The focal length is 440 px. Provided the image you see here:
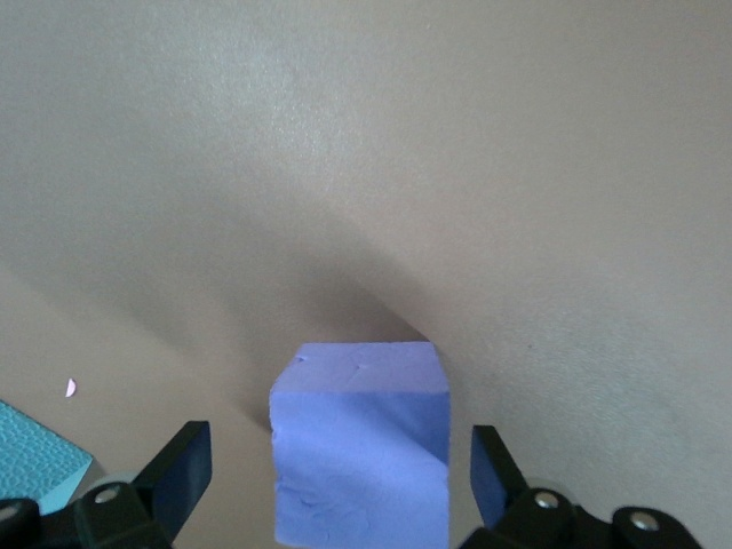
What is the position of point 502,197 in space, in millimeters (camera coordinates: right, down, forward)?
(57, -35, 190)

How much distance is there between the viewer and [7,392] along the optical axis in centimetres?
21.7

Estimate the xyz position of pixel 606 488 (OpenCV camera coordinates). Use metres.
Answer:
(0.111, 0.098, 0.205)

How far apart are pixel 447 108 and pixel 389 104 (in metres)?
0.025

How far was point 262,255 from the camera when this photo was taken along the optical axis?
20.0 centimetres

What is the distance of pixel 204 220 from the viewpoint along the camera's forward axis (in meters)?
0.199

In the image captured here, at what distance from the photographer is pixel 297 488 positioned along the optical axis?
15.0cm

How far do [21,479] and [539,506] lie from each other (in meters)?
0.213

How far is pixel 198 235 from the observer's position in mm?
200

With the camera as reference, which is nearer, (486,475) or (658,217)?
(486,475)

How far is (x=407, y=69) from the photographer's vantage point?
18.5 centimetres

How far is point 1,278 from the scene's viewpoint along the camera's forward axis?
0.685ft

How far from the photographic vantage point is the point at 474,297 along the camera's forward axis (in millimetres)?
197

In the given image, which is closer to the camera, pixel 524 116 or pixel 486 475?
pixel 486 475

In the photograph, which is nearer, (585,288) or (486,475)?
(486,475)

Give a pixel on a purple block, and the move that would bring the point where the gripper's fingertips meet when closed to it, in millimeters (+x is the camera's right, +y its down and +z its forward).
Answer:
[360,439], offset (7, -9, -18)

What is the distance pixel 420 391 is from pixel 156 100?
6.54 inches

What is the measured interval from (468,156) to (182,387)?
169 mm
